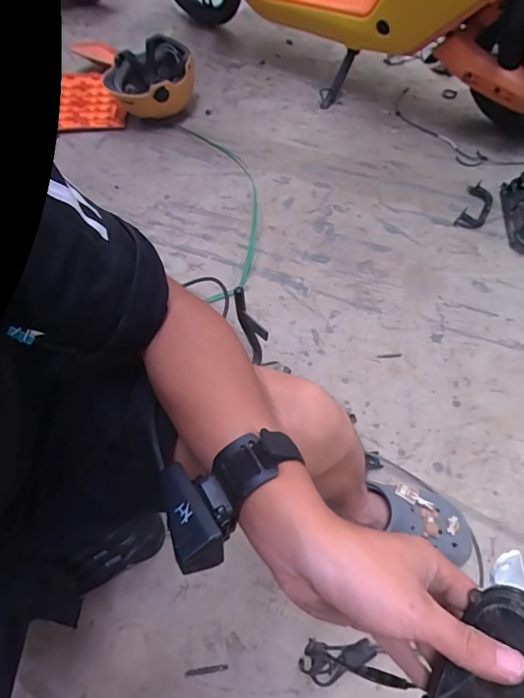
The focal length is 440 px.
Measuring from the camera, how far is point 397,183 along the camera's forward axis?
3.647ft

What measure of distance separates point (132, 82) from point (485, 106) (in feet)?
3.13

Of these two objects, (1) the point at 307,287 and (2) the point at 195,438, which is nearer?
(2) the point at 195,438

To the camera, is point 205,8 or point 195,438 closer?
point 195,438

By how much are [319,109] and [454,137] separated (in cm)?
38.3

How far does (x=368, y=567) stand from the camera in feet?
0.81

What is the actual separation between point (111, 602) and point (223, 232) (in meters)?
0.78

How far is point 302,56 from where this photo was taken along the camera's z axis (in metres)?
1.34

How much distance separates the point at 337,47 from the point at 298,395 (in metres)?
1.28

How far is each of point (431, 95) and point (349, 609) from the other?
4.585ft

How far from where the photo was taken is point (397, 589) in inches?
9.62

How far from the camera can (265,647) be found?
649 millimetres

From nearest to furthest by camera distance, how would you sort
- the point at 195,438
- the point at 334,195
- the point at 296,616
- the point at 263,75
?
1. the point at 195,438
2. the point at 296,616
3. the point at 334,195
4. the point at 263,75

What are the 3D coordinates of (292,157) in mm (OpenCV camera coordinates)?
(82, -509, 1165)

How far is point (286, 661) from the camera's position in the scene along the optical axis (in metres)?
0.64

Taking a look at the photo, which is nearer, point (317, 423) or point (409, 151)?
point (317, 423)

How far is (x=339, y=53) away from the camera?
1.26 m

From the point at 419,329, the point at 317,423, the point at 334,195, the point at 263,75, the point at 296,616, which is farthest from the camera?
the point at 263,75

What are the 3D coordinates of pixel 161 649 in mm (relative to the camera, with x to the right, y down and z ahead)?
(-150, 446, 651)

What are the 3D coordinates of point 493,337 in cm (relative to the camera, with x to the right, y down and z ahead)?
(48.6, -2.4, 92.0)

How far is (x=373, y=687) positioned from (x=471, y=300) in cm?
74.2

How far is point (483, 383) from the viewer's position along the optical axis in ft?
2.84

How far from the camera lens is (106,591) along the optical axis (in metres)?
0.69
